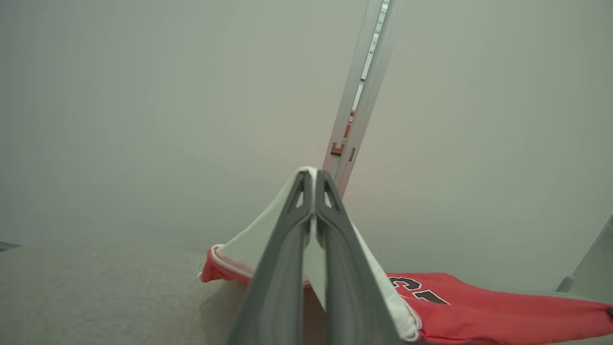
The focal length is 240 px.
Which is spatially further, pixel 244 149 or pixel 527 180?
pixel 527 180

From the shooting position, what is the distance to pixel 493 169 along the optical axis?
627 millimetres

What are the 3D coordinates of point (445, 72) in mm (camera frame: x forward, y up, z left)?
(539, 218, -327)

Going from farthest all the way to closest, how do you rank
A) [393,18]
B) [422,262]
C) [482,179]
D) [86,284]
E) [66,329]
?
[422,262], [482,179], [393,18], [86,284], [66,329]

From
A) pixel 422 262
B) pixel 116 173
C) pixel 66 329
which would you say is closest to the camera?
pixel 66 329

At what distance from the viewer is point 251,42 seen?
1.592 feet

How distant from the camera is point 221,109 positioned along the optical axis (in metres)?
0.519

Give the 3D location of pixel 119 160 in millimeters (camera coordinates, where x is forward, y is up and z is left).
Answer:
(530, 11, 430)

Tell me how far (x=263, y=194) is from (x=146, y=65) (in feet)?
1.242

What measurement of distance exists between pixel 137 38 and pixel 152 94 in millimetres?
113

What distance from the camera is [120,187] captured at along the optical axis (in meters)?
0.547

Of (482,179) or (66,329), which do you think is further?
(482,179)

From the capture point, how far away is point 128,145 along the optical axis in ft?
1.711

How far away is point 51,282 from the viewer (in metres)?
0.216

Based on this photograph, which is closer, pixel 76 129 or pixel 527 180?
pixel 76 129

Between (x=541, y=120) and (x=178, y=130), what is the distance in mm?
921

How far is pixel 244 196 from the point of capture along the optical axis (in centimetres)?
58.5

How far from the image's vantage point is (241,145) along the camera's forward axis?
0.547m

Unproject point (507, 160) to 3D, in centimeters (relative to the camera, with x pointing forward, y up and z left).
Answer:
(62.3, 1.3, -55.4)

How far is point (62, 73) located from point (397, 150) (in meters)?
0.768

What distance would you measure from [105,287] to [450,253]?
0.812 m

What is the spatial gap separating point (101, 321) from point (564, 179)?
3.494 feet

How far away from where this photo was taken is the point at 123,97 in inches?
19.32
